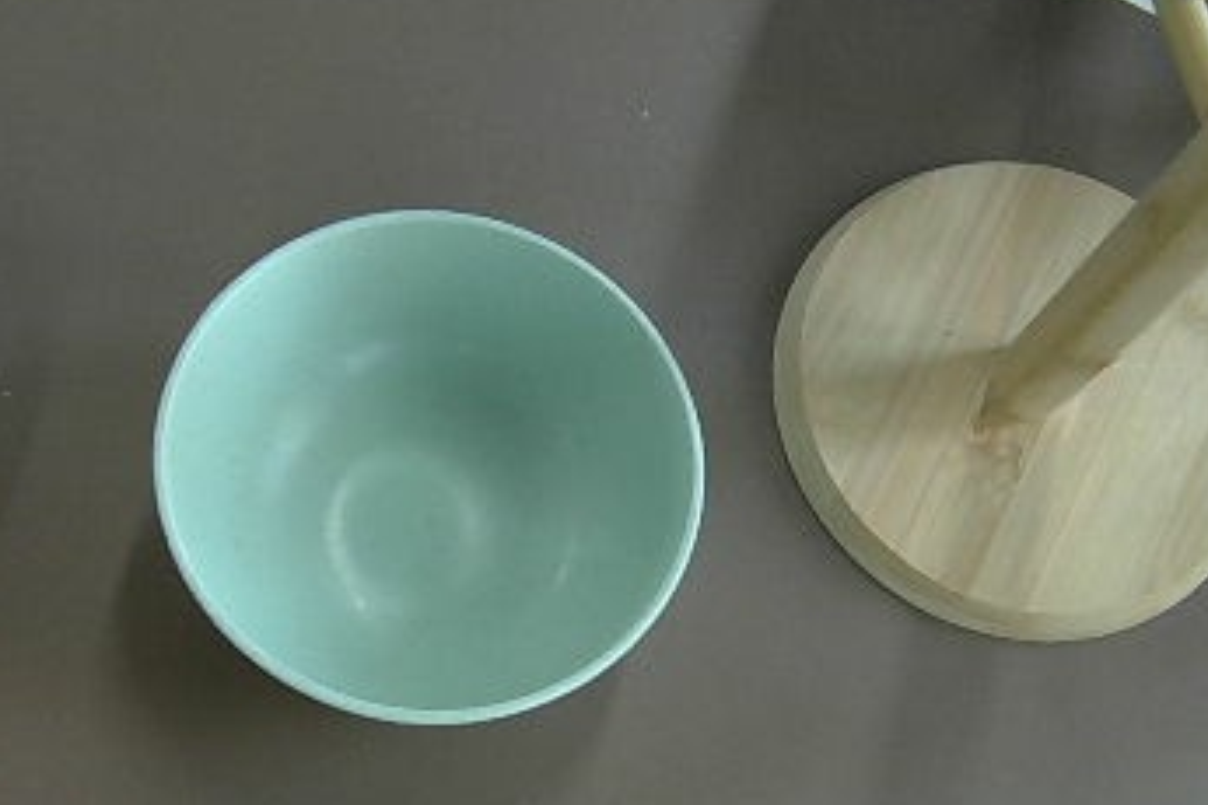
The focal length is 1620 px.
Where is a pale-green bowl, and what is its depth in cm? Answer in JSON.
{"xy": [425, 460], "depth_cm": 44.5}
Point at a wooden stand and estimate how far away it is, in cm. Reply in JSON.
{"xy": [1017, 383], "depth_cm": 45.5}
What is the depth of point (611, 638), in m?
0.393
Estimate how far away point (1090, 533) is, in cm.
46.5
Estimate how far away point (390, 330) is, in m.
0.432
